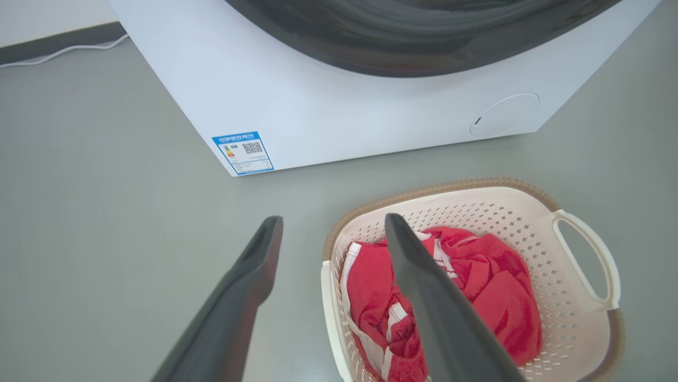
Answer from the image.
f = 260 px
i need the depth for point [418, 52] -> approximately 10.4 inches
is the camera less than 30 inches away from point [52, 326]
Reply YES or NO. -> YES
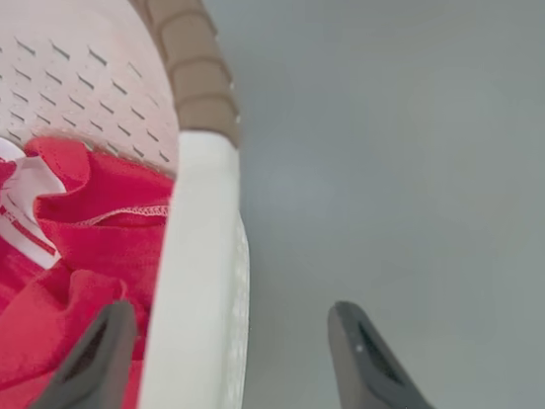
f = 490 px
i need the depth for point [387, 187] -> approximately 8.3 inches
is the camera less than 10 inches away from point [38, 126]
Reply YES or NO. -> YES
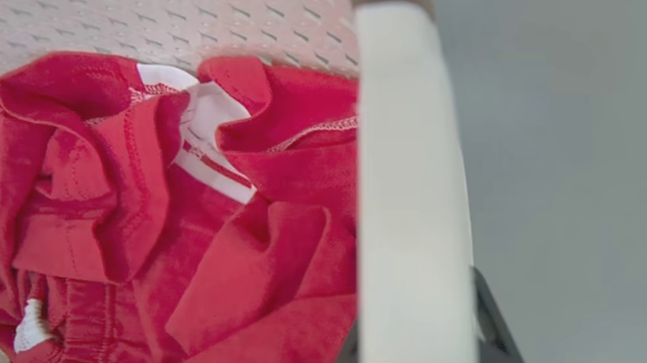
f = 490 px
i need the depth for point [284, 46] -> approximately 6.9 inches
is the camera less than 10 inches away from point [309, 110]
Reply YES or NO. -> YES
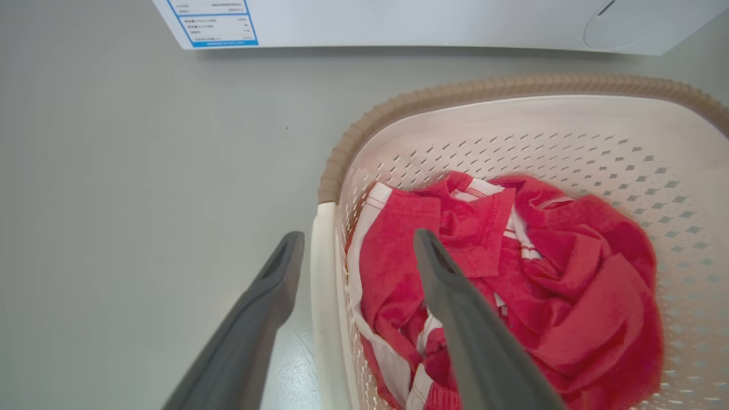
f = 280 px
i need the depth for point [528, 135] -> approximately 8.7 inches
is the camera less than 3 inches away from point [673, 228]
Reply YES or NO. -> NO
